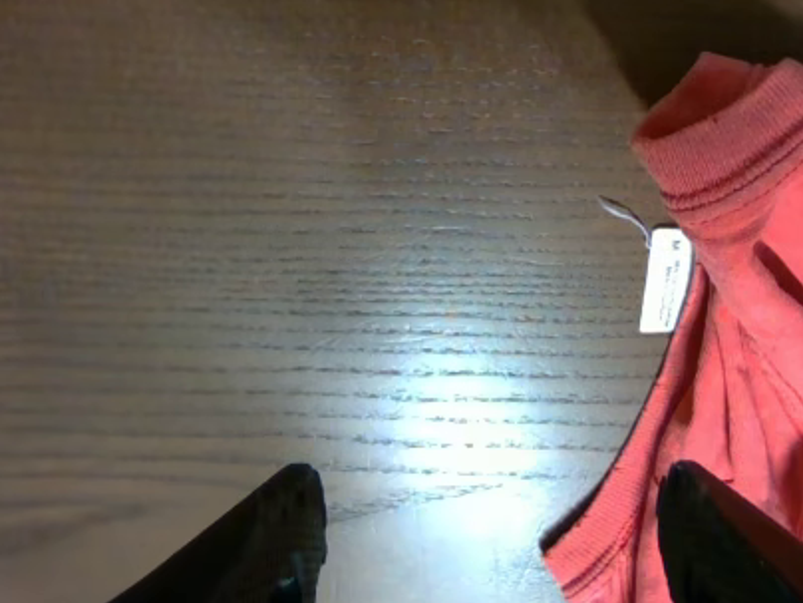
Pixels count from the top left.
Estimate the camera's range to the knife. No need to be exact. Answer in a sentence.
I can't tell, because I don't see any knife.
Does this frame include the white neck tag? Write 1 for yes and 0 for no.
1
